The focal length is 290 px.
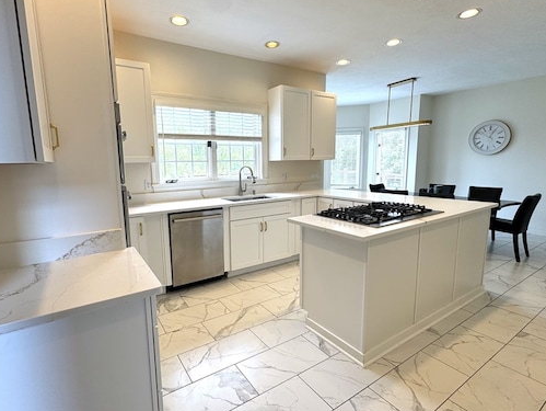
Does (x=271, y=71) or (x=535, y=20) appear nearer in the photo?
(x=535, y=20)

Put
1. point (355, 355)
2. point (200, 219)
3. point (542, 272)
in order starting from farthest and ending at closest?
point (542, 272) → point (200, 219) → point (355, 355)

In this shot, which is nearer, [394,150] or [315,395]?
[315,395]

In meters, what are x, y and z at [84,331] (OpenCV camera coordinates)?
(-0.67, 0.44, 0.96)

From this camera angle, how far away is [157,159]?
2902 mm

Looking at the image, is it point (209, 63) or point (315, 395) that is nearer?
point (315, 395)

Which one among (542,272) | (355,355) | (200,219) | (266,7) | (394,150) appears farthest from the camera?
(394,150)

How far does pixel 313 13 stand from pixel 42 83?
231 centimetres

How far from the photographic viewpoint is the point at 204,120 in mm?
3403

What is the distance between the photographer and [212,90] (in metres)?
3.41

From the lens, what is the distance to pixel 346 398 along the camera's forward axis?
5.51ft

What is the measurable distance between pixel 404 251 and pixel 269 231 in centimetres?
167

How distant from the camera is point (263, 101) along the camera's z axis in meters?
3.84

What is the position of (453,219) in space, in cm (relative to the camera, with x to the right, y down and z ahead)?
(142, 11, 244)

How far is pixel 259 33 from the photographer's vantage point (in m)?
2.95

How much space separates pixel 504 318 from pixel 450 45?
2958mm

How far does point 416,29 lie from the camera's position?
3.04m

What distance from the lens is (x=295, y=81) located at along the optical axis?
4153mm

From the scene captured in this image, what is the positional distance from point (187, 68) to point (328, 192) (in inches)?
93.7

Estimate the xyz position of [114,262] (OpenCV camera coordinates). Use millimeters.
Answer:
(-766, 272, 1319)

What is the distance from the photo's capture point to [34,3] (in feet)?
3.69

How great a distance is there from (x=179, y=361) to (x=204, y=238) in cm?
126

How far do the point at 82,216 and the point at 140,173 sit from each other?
173cm
